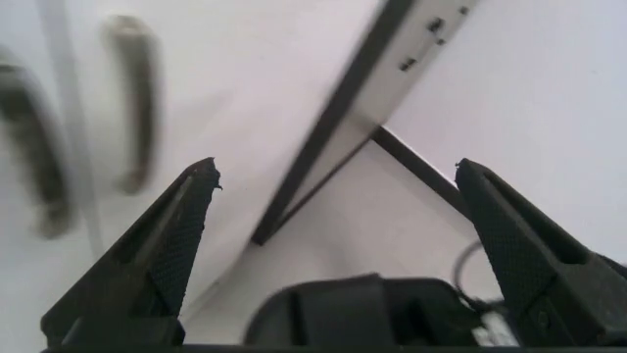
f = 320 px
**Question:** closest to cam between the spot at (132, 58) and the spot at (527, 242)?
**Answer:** The nearer one is the spot at (527, 242).

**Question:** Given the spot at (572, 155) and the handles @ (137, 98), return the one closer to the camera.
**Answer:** the handles @ (137, 98)

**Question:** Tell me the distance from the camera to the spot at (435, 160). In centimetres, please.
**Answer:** Around 109 centimetres.

